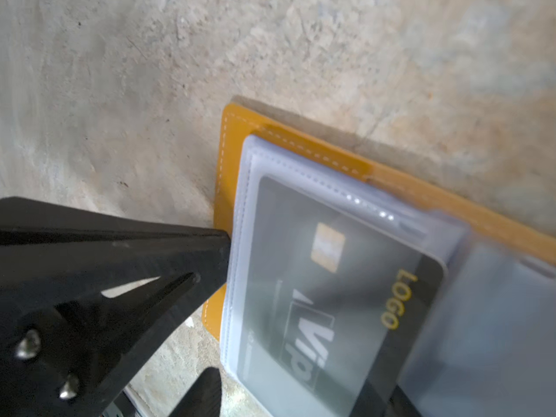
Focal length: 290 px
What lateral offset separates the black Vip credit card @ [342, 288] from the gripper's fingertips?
0.014m right
